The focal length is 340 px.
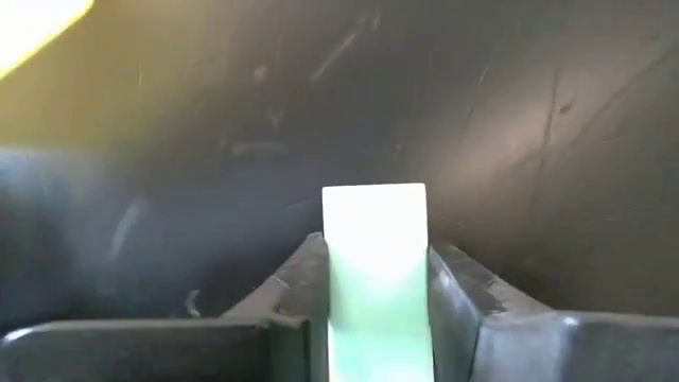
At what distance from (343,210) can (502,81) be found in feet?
0.24

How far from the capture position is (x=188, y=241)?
4.82 inches

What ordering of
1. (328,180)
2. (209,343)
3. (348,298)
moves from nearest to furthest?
1. (209,343)
2. (348,298)
3. (328,180)

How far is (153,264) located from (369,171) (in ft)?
0.28

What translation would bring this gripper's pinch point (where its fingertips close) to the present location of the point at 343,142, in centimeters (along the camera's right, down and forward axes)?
(-1.0, -3.7, 1.1)

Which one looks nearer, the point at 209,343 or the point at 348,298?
the point at 209,343

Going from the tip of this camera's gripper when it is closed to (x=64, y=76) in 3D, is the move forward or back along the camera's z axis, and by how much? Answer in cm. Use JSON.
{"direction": "forward", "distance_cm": 1.9}

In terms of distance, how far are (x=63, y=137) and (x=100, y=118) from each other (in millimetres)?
16

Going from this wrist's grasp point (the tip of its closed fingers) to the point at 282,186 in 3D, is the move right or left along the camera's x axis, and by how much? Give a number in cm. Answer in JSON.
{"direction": "left", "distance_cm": 3.1}

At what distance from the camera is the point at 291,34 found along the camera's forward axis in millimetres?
123

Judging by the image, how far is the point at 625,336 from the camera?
1.45 inches

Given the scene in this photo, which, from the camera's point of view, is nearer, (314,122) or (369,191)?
(369,191)

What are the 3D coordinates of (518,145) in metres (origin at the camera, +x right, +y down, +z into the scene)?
(0.060, -0.016, 0.116)

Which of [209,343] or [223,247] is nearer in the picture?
[209,343]

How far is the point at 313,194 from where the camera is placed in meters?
0.12

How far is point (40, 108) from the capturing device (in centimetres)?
12.9

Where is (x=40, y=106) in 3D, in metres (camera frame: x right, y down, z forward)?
(-0.114, -0.033, 0.129)

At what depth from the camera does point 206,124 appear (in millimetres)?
124

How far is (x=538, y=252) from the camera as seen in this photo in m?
0.11

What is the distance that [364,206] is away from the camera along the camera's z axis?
97 mm

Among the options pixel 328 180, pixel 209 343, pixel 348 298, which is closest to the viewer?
pixel 209 343

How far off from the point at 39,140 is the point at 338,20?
0.12 metres

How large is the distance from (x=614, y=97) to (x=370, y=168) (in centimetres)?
8.6

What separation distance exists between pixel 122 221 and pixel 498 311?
4.95 inches

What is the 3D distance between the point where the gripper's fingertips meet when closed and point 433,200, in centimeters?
2.8

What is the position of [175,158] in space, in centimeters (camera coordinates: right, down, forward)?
(-6.0, -1.3, 12.4)

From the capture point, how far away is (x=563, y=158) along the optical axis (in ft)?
0.38
